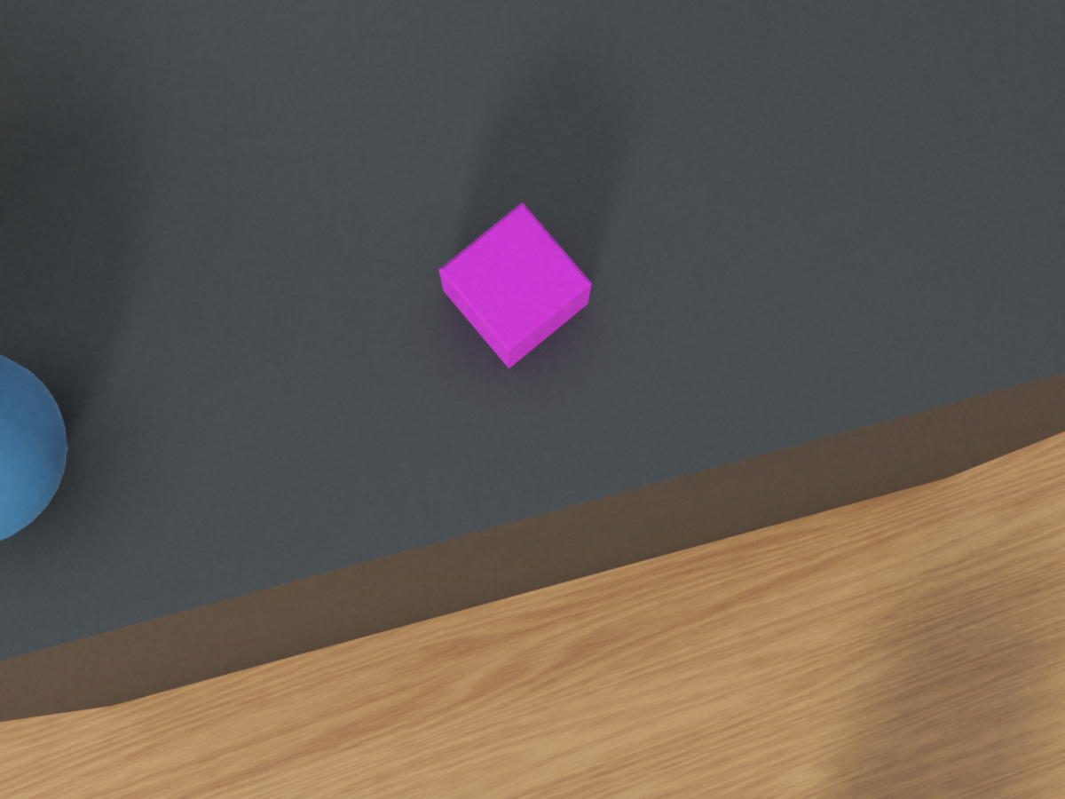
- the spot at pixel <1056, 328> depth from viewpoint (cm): 36.4
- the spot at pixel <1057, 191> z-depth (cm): 36.8
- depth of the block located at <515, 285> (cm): 34.2
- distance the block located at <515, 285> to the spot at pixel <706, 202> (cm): 5.2
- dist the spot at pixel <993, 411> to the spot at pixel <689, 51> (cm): 12.8
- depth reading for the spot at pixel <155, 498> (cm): 35.7
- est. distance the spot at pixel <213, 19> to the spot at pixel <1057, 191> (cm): 18.9
